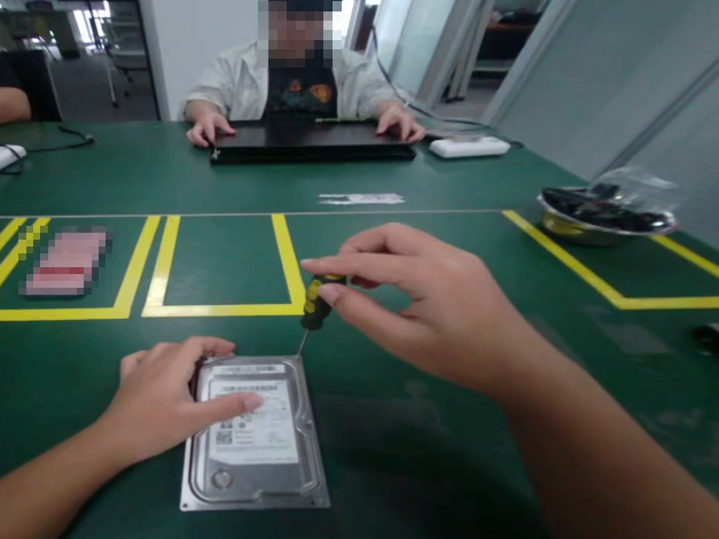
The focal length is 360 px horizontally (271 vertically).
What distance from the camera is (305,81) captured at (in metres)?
1.047

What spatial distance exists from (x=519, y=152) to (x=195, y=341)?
92.7 cm

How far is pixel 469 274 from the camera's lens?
0.653ft

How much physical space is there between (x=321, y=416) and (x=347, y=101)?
1.137 meters

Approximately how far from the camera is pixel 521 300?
0.523m

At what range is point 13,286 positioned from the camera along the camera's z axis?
1.087 feet

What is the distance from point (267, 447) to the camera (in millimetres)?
262

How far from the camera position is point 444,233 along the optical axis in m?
0.643

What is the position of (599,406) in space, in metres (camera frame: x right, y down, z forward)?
(0.103, 0.083, 0.207)

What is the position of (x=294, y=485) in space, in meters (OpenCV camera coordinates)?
(-0.044, 0.202, 0.249)

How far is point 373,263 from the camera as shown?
0.667 ft

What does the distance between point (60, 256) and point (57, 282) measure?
67 millimetres

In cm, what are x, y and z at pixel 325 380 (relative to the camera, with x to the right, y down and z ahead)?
(-3.2, 14.1, 35.2)

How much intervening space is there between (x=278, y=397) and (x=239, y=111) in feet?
3.584

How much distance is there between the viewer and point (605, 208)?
631 millimetres

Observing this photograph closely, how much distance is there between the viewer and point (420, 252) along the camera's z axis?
0.216 meters
